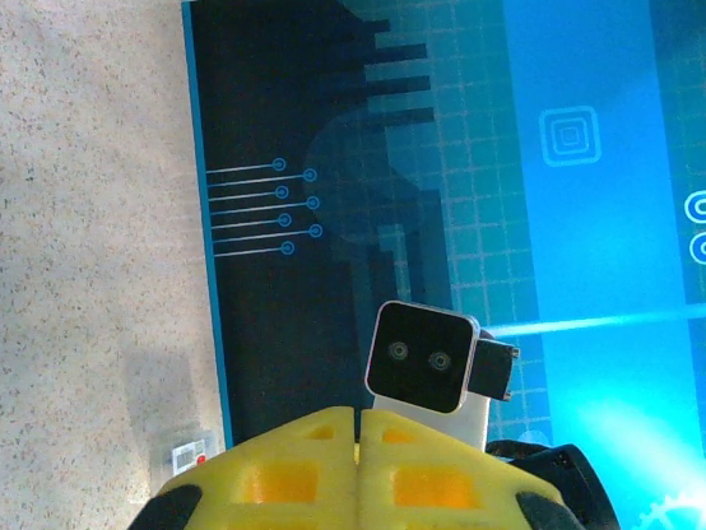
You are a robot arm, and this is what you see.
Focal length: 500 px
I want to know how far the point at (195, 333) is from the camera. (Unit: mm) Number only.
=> 518
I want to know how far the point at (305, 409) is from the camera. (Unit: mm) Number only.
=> 646
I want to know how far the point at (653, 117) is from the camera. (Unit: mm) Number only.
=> 643
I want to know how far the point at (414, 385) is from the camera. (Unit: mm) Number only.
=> 206
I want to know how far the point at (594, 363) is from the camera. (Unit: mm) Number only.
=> 647
